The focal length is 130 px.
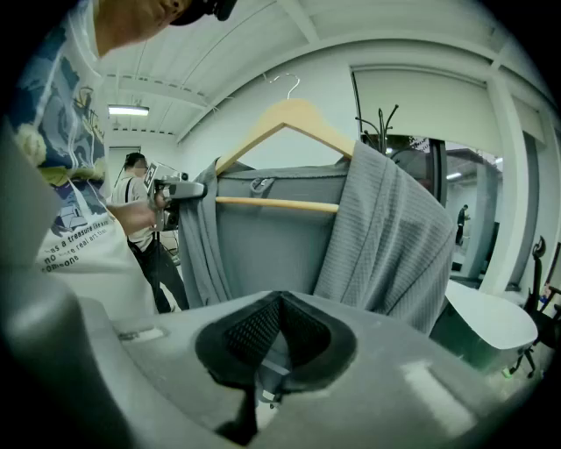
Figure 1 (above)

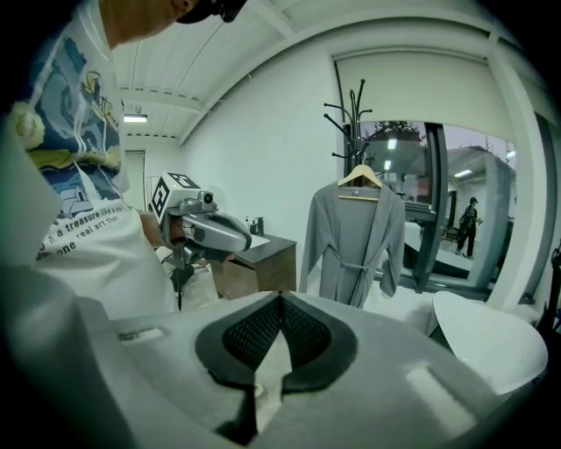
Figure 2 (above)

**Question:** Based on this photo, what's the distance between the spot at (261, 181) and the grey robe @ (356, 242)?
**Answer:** Approximately 941 millimeters

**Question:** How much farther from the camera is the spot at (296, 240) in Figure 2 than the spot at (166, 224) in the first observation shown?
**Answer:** 830 millimeters

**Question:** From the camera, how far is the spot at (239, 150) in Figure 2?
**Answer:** Approximately 1319 millimeters

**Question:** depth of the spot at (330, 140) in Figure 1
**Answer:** Approximately 136 millimeters

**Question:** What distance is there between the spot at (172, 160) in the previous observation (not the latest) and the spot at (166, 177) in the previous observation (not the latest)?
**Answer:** Approximately 3616 millimeters

